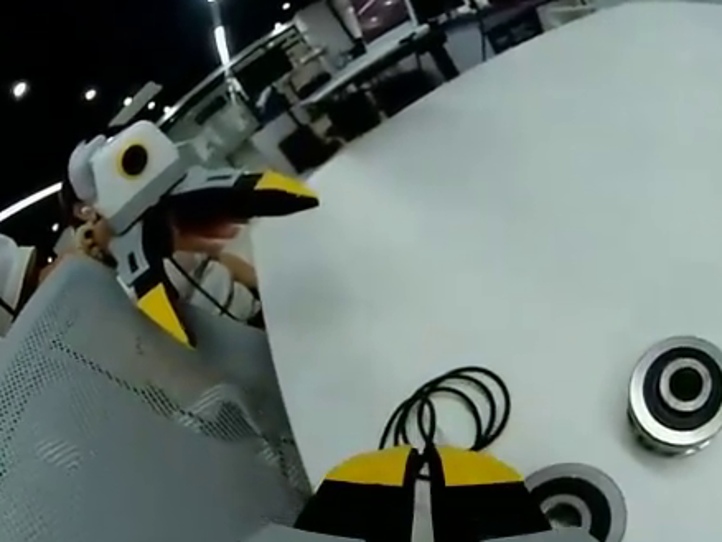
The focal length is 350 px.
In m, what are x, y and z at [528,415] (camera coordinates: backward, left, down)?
(-0.122, -0.066, 0.060)

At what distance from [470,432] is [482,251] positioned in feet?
0.373

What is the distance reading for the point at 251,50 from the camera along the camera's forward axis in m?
4.413

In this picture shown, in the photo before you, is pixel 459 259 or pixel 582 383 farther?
pixel 459 259

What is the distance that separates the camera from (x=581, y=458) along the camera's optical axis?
9.6cm

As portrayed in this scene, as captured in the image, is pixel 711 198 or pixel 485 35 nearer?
pixel 711 198

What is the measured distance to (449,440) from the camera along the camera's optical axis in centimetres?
13.5

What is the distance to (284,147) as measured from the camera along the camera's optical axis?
11.664 feet

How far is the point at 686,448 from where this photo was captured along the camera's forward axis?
0.065 m

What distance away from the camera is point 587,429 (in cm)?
10.2

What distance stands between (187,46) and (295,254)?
15.722 ft

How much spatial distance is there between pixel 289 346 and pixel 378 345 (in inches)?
3.31

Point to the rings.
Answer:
(449,406)

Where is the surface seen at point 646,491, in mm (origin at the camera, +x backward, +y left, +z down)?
(-71, -93, 78)

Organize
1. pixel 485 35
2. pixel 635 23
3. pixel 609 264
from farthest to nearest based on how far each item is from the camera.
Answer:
pixel 485 35, pixel 635 23, pixel 609 264

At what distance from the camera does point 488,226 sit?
21.8 centimetres

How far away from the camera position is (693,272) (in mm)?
108

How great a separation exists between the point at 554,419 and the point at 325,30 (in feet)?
18.994
